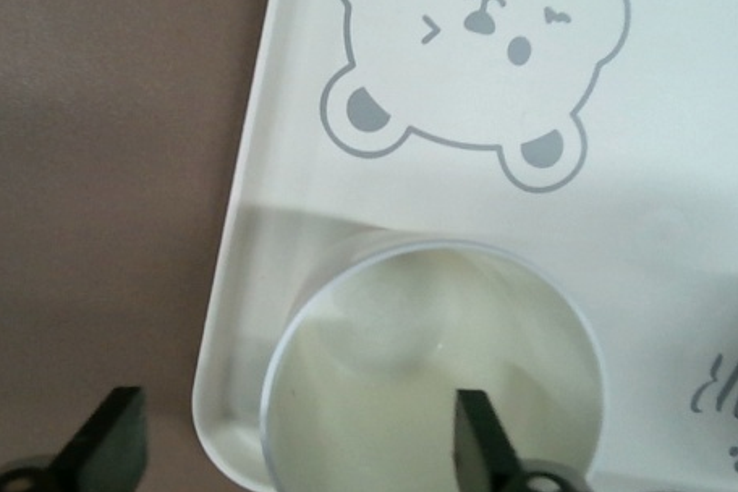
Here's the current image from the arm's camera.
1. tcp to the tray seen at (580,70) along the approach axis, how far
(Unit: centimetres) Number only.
6.1
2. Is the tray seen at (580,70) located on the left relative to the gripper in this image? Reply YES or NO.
NO
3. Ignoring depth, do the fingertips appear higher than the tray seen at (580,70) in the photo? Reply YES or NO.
NO
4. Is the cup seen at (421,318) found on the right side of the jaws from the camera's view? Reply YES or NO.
YES
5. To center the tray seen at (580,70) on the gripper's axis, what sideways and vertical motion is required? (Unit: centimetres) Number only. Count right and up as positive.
(9.4, 10.0)
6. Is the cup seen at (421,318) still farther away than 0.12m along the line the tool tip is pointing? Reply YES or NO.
NO
